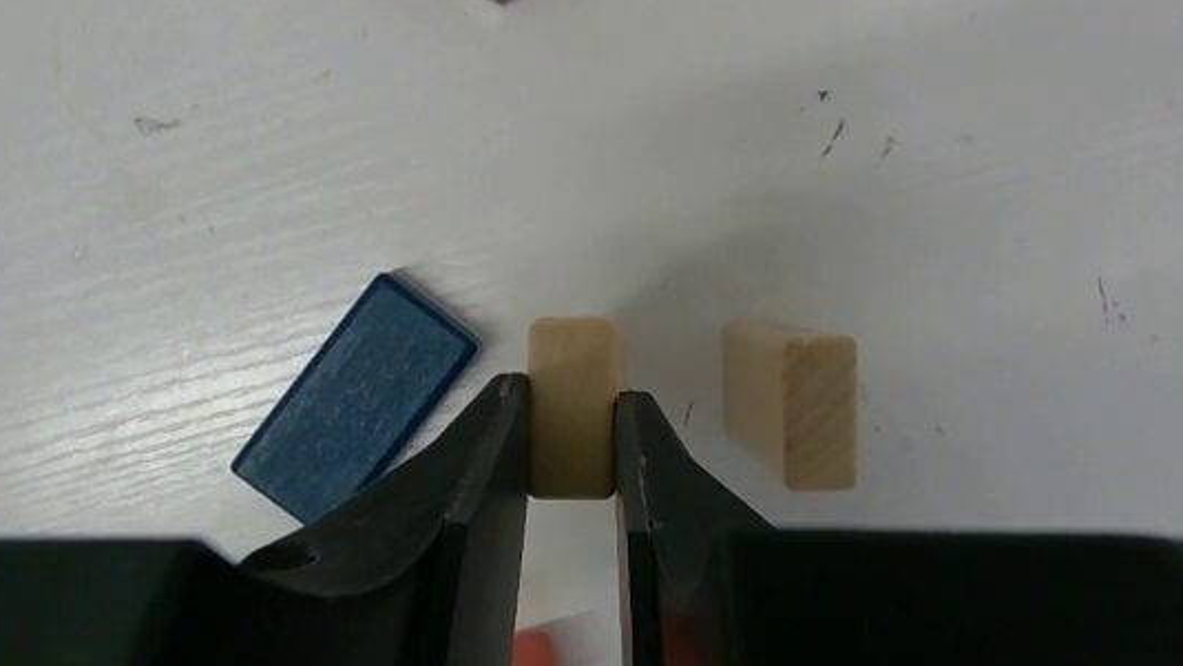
Q: Seen from the wrist camera, is moving the dark blue block at 377,377 toward the pale wood block at 790,381 a move to the right or to the left?
A: right
Q: width of the dark blue block at 377,377 more than 1 centimeter?
A: Yes
